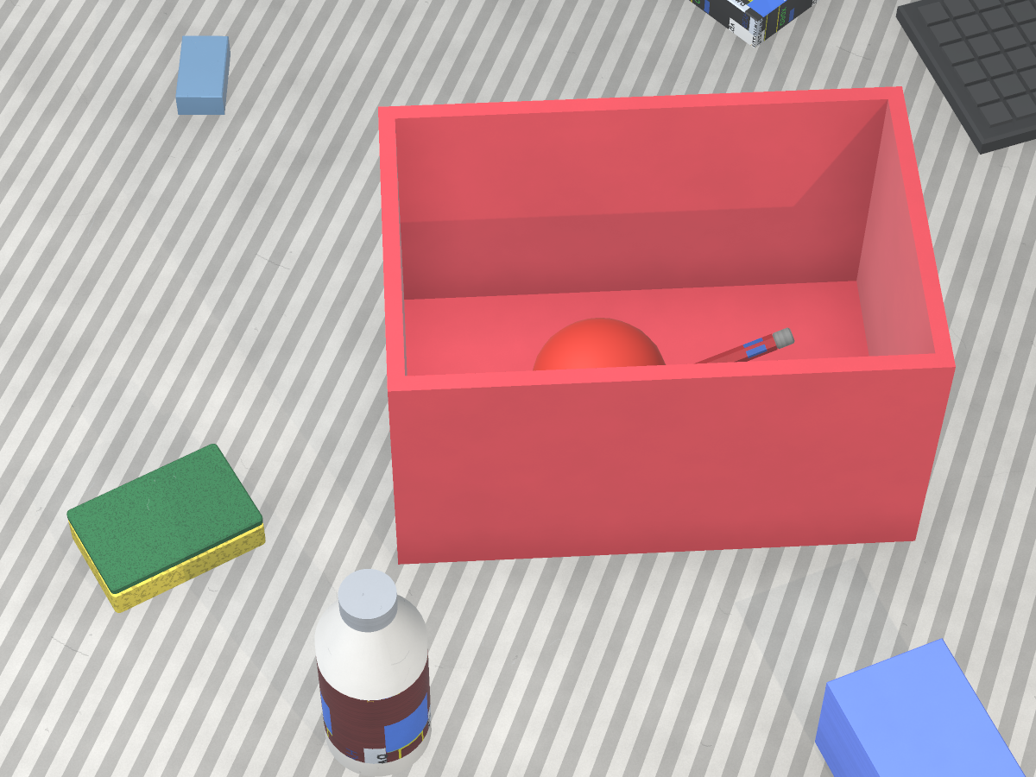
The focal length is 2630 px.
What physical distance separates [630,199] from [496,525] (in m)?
0.217

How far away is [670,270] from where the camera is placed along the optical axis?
1619 mm

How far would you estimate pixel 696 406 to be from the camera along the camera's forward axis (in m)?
1.407

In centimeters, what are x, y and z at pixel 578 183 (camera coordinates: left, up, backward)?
(-3.5, 12.0, -154.7)

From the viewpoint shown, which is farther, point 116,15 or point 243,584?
point 116,15

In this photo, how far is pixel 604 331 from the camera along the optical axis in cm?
151.4

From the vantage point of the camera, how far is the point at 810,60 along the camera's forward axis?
5.744 feet

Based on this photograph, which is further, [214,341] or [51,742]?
[214,341]

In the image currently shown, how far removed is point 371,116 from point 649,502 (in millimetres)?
380

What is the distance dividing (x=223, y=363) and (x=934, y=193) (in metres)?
0.466

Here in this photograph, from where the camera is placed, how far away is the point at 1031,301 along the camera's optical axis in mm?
1632

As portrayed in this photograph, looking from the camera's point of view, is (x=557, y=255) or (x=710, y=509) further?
(x=557, y=255)

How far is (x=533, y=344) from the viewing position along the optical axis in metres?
1.607

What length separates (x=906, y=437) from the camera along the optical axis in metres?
1.442

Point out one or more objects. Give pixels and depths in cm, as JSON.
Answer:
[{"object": "block", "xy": [203, 75], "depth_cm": 171.6}, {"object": "sponge", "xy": [166, 527], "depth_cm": 149.9}]

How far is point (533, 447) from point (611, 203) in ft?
0.659

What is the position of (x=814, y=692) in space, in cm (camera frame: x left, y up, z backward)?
(-16.5, -17.0, -146.9)

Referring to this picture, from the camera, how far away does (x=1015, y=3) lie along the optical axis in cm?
176.3
